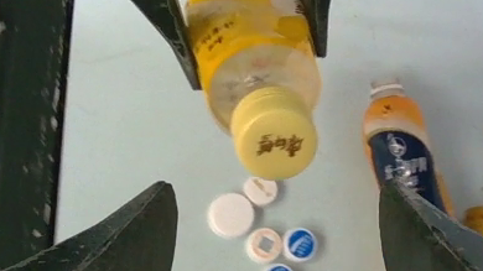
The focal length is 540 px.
Before I do anything, I need to know how wide the yellow cap at (271, 124) is.
(a) 0.029 metres
(b) 0.042 metres
a

Say which is more distant from the camera: the orange-yellow bottle at (395, 136) or the yellow bottle at (245, 21).
(a) the yellow bottle
(b) the orange-yellow bottle
b

Compare the blue cap at (301, 241) with the yellow cap at (271, 124): which one is closer to the camera?
(a) the yellow cap
(b) the blue cap
a

